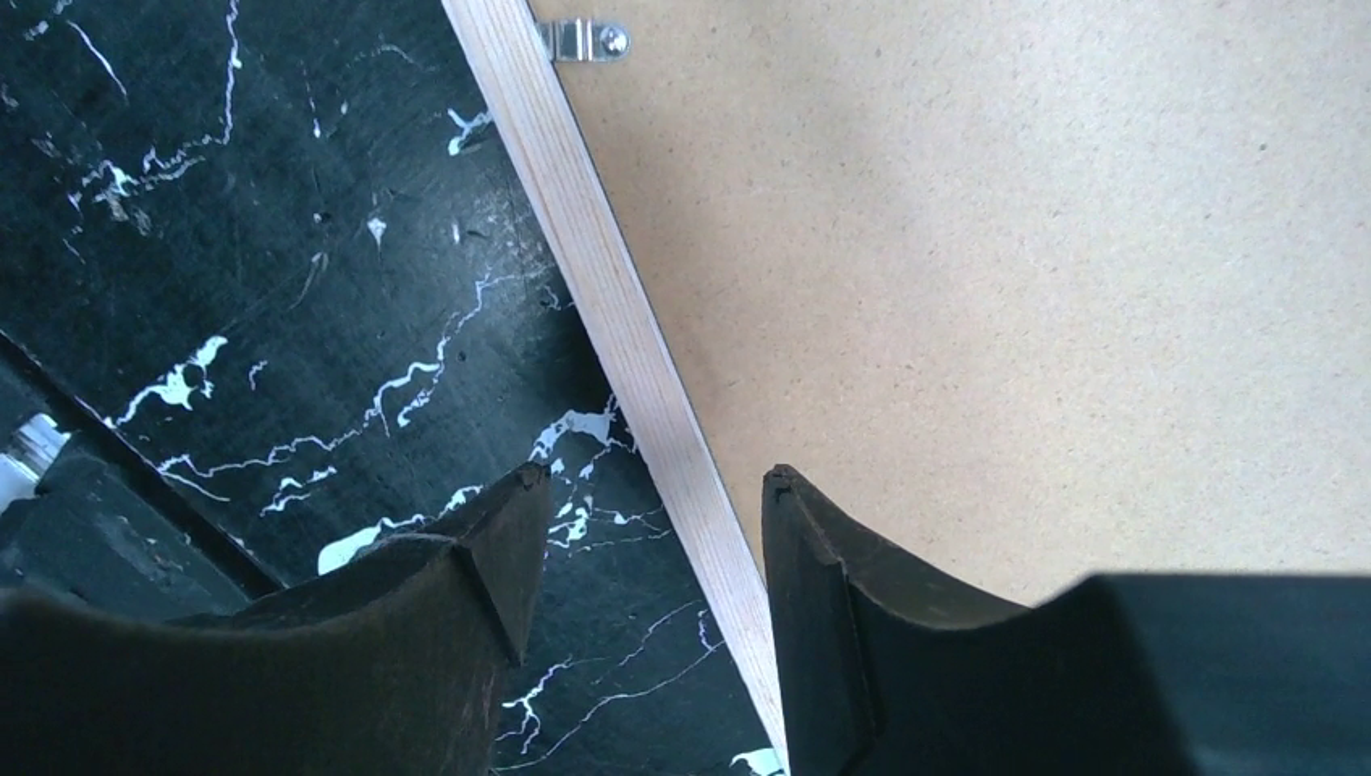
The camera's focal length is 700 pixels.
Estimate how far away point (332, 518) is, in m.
0.20
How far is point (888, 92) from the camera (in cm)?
15.6
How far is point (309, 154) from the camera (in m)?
0.17
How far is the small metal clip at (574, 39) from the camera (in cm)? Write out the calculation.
Physical size ≈ 1.9 cm
Edge pixels: (544, 39), (629, 39)
Apparent size = 629 - 544 = 85 px
Depth = focal length · physical size / apparent size = 700 · 1.9 / 85 = 15.6 cm
